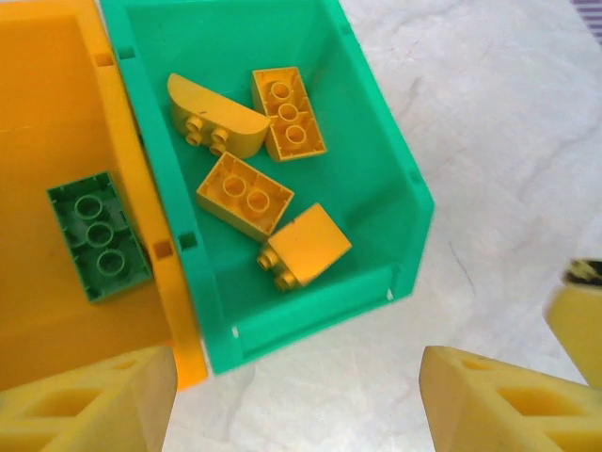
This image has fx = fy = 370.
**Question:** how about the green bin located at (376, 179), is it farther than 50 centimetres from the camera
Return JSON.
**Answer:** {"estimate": false}

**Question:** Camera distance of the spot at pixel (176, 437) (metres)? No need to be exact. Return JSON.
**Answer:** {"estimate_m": 0.19}

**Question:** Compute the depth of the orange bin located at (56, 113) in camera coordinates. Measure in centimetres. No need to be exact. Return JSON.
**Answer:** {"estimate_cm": 20}

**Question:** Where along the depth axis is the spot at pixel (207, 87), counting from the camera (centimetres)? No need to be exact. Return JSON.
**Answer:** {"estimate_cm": 23}

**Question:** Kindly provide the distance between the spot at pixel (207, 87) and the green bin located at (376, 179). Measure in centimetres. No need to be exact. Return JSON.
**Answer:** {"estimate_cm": 12}

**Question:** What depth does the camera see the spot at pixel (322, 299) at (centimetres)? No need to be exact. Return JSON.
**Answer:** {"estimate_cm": 19}

